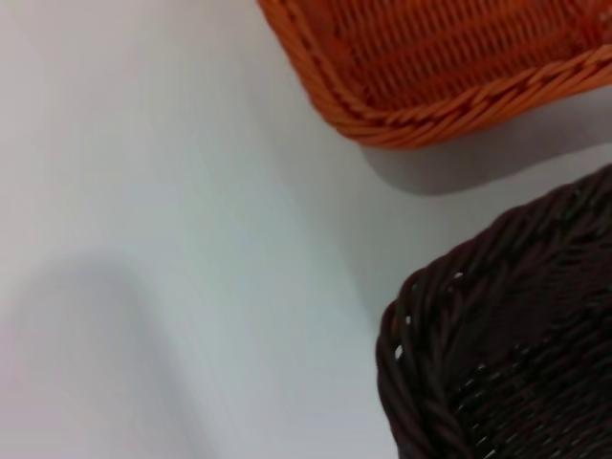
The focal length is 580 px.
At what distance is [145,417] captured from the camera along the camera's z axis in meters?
0.29

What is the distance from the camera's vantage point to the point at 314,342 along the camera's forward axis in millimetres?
294

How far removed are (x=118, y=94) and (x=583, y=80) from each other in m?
0.23

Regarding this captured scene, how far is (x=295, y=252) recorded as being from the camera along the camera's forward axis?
0.994 feet

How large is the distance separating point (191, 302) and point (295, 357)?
6.0 centimetres

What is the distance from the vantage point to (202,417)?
285mm

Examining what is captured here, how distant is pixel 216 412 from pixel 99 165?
14.3 cm

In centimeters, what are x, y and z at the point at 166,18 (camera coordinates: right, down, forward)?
(-8.2, -11.9, 32.8)

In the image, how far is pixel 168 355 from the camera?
29.2 cm

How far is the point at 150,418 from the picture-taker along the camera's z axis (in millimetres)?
285

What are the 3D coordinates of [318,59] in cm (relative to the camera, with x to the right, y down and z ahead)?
(0.3, -6.9, 23.4)

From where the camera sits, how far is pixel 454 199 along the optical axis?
1.018 feet

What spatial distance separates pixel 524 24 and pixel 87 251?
0.872 feet

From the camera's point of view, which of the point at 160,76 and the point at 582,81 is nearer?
the point at 582,81

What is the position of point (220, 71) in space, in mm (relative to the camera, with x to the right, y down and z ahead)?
(-51, -89, 323)

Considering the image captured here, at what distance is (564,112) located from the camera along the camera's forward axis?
1.055ft

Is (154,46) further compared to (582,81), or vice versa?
(154,46)

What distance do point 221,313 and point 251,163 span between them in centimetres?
8.1

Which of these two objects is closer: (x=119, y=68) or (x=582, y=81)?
(x=582, y=81)

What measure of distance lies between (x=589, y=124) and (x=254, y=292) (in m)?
0.20

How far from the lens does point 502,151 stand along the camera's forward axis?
0.32 meters
